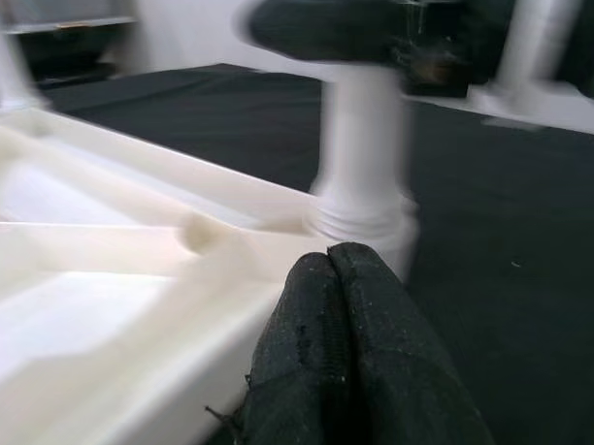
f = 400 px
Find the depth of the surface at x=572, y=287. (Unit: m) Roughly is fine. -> 0.23 metres or so.
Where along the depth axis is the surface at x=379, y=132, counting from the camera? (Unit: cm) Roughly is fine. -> About 17 centimetres.
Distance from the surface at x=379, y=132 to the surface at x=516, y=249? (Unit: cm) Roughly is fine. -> It's about 15 centimetres.
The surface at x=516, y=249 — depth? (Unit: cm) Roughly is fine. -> About 26 centimetres from the camera.
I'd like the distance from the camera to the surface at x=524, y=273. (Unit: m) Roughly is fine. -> It's 0.24 metres away.
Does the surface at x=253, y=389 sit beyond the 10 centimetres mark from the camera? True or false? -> False
